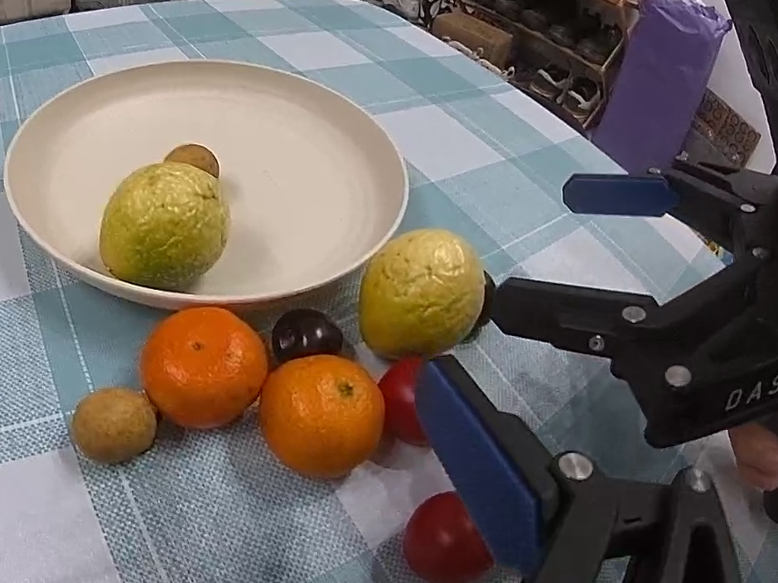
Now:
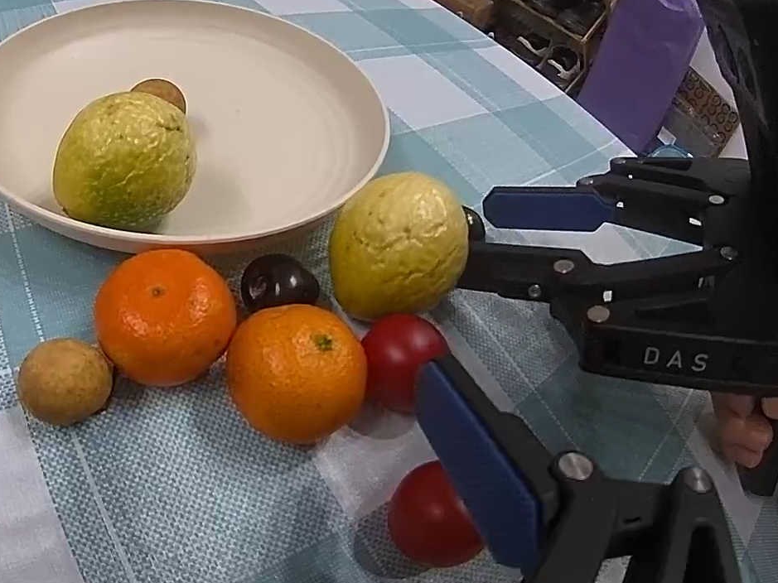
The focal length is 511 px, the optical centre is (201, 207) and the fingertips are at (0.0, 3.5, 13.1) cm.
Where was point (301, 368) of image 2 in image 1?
[325, 412]
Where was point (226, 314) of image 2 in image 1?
[258, 364]
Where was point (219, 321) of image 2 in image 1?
[253, 371]
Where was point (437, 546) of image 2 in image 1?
[449, 568]
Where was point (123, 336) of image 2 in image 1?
[166, 385]
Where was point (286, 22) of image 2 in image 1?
[311, 81]
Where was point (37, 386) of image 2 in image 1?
[91, 429]
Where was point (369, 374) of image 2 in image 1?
[387, 415]
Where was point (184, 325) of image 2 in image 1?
[221, 375]
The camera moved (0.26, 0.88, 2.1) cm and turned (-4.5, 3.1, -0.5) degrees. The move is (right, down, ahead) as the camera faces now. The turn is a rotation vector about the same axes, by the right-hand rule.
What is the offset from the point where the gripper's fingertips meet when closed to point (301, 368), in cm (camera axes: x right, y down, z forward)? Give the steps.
In image 1: (325, 412)
Lens distortion: too large to triangulate
Depth ~ 14.7 cm
Right of the camera ~ 3.0 cm
Down from the camera ~ 4.9 cm
Offset = (right, down, depth) - fingertips = (3.0, 4.9, 14.7) - (0.0, 3.5, 13.1) = (3.0, 1.4, 1.6) cm
Between the fingers? maybe
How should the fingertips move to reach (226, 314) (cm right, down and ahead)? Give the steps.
In image 1: (258, 364)
Lens distortion: small
Corrected for the turn = (258, 364) rotated by (4.5, -3.1, 0.5) degrees = (228, 321)
Shift in y = 321 - 314 = 7 px, too small to triangulate
Depth ~ 16.7 cm
Right of the camera = (x - centre x) * depth / focal length = (226 - 201) * 16.7 / 511 = 0.8 cm
Down from the camera = (y - centre y) * depth / focal length = (314 - 207) * 16.7 / 511 = 3.5 cm
Offset = (right, down, depth) - fingertips = (0.8, 3.5, 16.7) - (0.0, 3.5, 13.1) = (0.8, 0.0, 3.6) cm
Between the fingers? no
